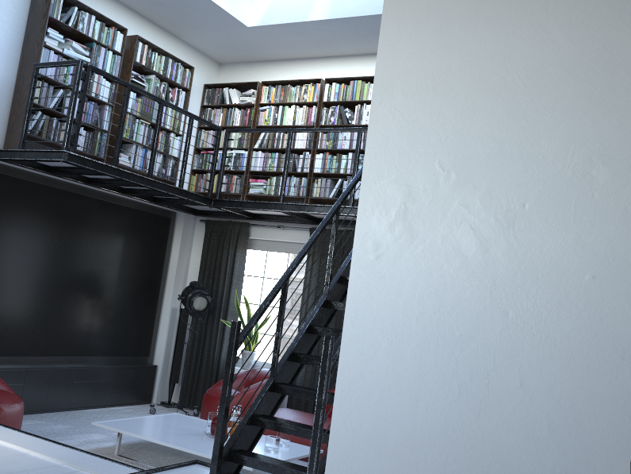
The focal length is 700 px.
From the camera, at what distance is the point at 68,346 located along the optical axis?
25.0ft

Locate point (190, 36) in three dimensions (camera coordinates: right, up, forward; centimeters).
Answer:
(-153, 247, 850)

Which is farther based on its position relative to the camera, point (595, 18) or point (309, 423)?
point (309, 423)

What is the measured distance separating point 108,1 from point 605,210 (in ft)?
21.3

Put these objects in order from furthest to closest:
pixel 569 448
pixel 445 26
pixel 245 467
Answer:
pixel 245 467, pixel 445 26, pixel 569 448

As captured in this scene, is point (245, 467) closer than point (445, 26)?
No

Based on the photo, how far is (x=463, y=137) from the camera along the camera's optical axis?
112 inches

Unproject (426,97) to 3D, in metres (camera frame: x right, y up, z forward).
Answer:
(0.47, 0.59, 2.95)

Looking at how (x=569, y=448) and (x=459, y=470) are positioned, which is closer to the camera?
(x=569, y=448)

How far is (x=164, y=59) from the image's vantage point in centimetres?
806

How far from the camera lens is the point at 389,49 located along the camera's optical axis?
3062 mm

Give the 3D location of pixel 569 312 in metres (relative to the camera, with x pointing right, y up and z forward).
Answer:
(0.91, -0.27, 2.57)

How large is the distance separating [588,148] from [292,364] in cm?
234

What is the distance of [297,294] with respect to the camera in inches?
336

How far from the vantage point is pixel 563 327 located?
2.58 metres

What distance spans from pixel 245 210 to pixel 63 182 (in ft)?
7.09

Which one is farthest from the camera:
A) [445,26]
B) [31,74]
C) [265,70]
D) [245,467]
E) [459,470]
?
[265,70]

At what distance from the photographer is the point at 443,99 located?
2912mm

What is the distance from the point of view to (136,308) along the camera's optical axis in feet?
27.9

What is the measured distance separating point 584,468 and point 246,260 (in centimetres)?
674

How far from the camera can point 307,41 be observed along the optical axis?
26.9 feet

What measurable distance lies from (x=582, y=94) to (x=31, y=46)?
555 centimetres

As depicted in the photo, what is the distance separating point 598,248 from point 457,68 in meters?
0.92
